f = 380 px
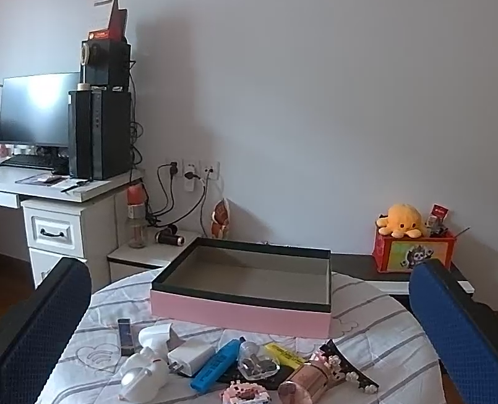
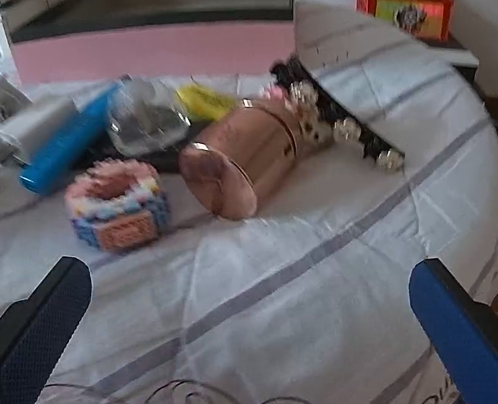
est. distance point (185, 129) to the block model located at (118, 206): 0.2 feet.
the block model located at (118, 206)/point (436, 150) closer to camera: The block model located at (118, 206).
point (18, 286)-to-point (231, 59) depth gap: 0.5 feet.
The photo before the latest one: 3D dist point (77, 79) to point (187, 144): 2.0 feet.
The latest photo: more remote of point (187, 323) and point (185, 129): Point (185, 129).
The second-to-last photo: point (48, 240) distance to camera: 4.3 feet.
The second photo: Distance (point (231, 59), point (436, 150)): 0.6 feet.
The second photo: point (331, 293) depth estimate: 0.5 feet.
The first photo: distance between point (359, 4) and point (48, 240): 5.3 feet.
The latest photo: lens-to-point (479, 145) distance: 0.7 feet.
